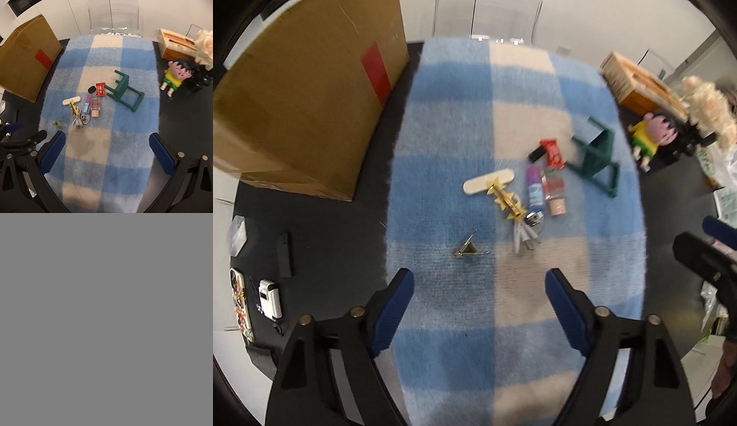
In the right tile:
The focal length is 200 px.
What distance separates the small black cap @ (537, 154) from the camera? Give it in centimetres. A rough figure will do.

Close to 24 cm.

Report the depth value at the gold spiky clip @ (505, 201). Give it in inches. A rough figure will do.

Maybe 9 in.

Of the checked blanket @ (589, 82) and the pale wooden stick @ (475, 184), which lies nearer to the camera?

The pale wooden stick is closest.

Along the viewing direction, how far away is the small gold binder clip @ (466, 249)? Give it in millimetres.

The camera is 218 mm from the small gold binder clip @ (466, 249).

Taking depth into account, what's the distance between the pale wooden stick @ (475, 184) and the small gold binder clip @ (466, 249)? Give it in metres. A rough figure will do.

About 0.07 m apart.

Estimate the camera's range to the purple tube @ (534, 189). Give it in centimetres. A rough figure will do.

I'd estimate 23 cm.

